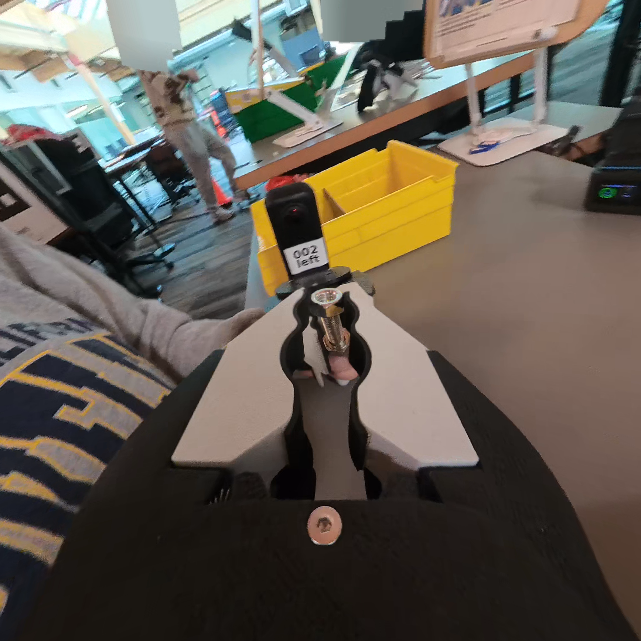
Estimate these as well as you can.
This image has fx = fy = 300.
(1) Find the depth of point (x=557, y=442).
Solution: It's roughly 0.214 m from the lens.
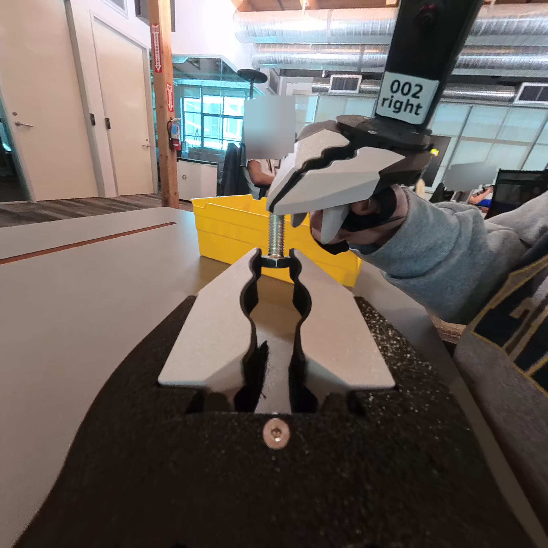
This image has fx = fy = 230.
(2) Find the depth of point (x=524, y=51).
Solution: It's roughly 3.279 m from the lens.
